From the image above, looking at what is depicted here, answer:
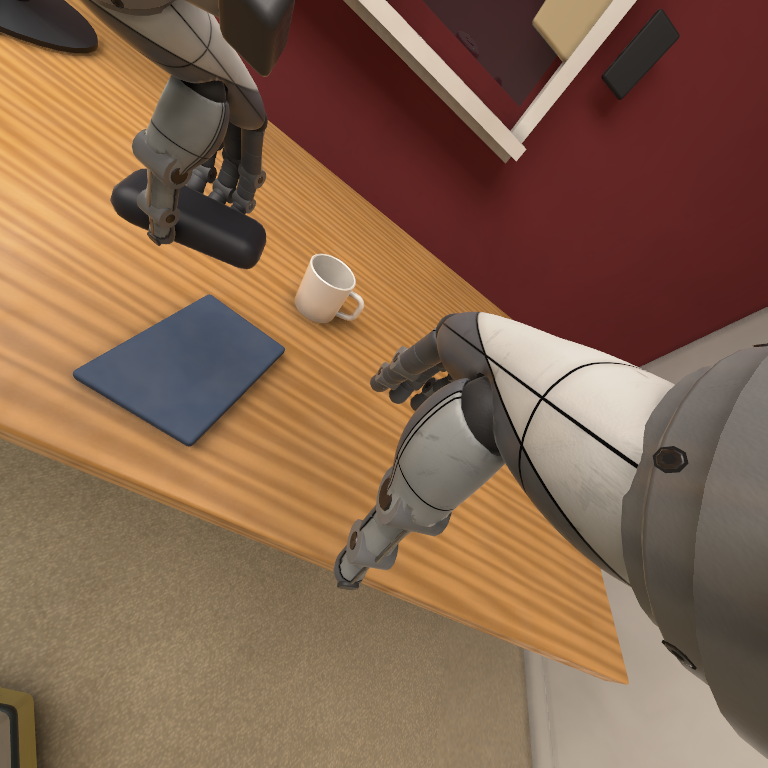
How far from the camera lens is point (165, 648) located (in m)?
0.767

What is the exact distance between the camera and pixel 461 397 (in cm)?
9.0

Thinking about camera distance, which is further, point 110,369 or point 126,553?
point 126,553

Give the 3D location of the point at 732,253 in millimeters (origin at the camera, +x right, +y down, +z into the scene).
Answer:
(1451, -543, 1207)

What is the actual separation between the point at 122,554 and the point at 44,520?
207mm

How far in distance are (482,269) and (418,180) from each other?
1.676 feet

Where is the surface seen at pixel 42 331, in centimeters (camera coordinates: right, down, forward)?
(-37.8, -5.8, 32.1)

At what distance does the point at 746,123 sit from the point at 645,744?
204.1cm

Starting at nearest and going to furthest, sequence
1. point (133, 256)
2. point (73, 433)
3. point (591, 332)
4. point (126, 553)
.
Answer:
point (73, 433), point (133, 256), point (126, 553), point (591, 332)

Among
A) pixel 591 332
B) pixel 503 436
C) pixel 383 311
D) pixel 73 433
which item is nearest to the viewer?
pixel 503 436

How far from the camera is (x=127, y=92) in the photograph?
1.960ft

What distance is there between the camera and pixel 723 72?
0.901 m

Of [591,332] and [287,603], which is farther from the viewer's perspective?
[591,332]

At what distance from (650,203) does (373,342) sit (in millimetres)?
1364

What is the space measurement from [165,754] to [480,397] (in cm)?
119.3

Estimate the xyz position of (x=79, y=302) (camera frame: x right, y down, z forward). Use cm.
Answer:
(-37.3, -10.0, 35.5)

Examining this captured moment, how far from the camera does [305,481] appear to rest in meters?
0.393

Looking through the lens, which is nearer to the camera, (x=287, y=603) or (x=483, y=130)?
(x=287, y=603)

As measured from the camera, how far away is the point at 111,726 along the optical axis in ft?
2.186

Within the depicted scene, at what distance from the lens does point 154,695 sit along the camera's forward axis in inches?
28.35

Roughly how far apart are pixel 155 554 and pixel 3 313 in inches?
32.52

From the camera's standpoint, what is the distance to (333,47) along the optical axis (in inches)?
41.33

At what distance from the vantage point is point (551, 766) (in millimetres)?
1062
